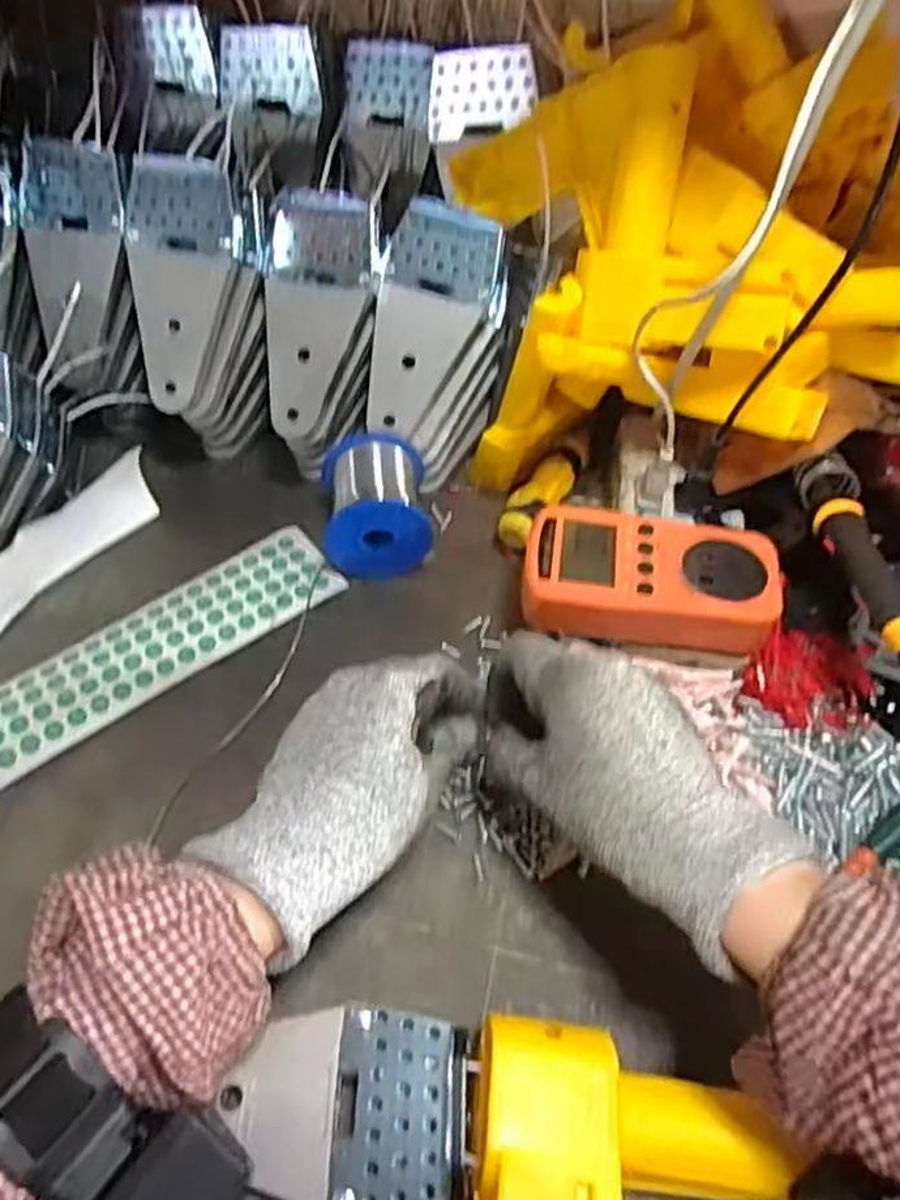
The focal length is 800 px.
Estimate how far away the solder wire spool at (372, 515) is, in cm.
49.3
